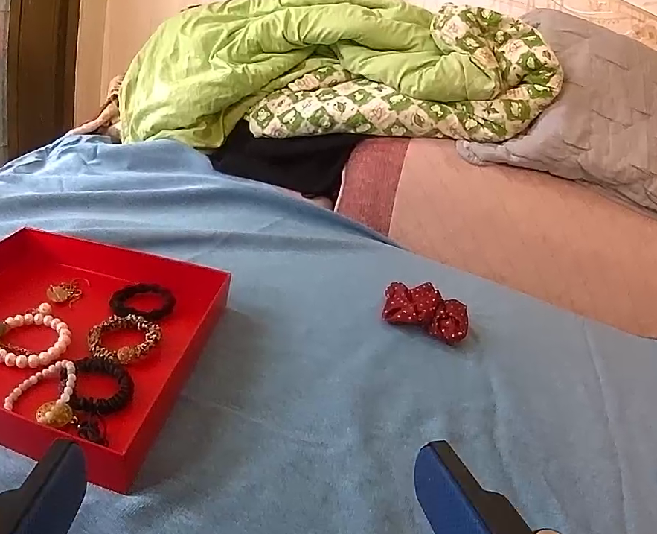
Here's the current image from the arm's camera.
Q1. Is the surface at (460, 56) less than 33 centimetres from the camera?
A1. No.

